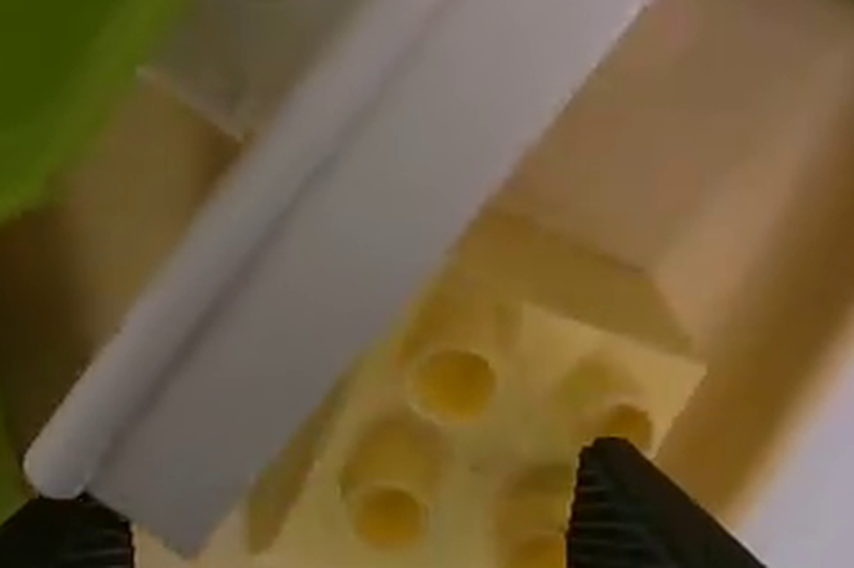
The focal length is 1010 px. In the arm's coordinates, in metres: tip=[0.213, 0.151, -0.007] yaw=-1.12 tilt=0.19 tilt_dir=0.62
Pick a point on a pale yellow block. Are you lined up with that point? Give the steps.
Pale yellow block: pixel (469, 440)
Going straight down, the gripper lands at: (353, 502)
Offset right in the image ≈ 0.010 m
Offset up in the image ≈ 0.007 m
Image right, in the arm's axes = (cos(yaw), sin(yaw)) = (cos(-1.12), sin(-1.12)) = (0.436, -0.900)
Image up, in the arm's axes = (-sin(yaw), cos(yaw)) = (0.900, 0.436)
Move = offset right × image right + offset up × image up = 0.010 × (0.436, -0.900) + 0.007 × (0.900, 0.436) = (0.011, -0.006) m
New position = tip + move = (0.213, 0.151) + (0.011, -0.006) = (0.224, 0.145) m
Length of the move = √(0.011² + (-0.006)²) = 0.013 m
Lined up (within 0.02 m)? 0.013 < 0.02, so yes
